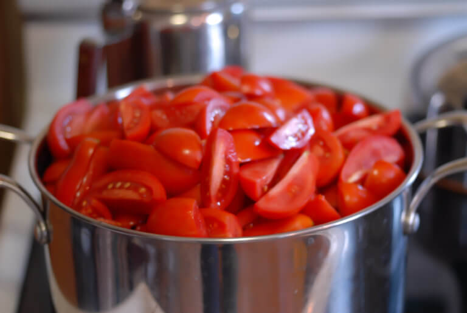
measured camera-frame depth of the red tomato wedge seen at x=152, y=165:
0.53 meters.
